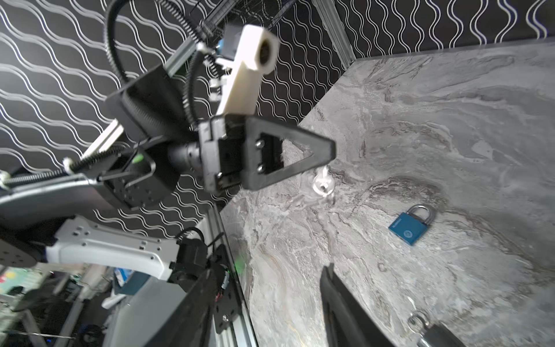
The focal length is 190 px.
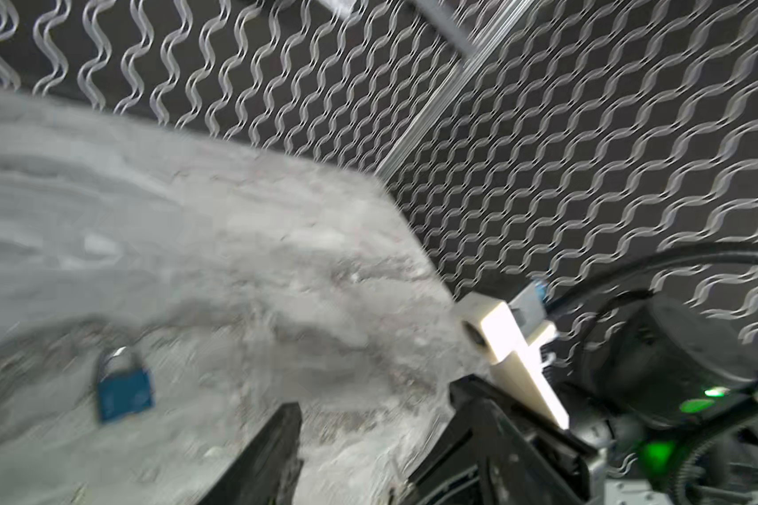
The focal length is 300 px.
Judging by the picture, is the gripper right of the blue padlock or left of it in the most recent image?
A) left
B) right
B)

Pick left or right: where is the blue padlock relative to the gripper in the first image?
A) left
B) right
B)

